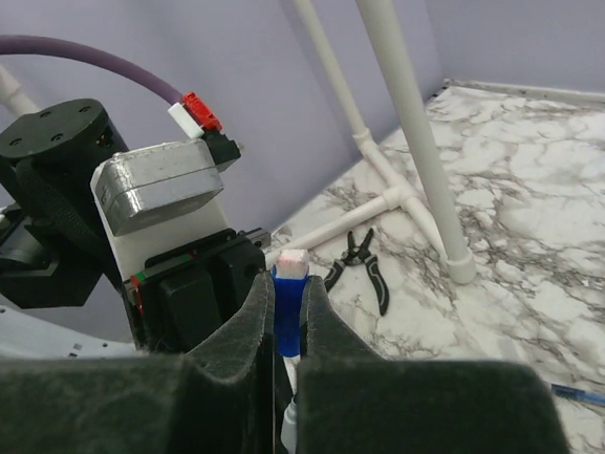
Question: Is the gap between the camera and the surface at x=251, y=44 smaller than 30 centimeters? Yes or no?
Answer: no

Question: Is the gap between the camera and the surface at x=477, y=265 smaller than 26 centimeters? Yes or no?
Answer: no

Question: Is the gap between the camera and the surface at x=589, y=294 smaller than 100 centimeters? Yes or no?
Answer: yes

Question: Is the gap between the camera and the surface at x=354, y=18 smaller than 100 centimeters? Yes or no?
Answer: yes

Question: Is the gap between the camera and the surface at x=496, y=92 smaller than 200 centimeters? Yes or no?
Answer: yes

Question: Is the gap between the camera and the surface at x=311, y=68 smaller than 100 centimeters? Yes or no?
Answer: yes

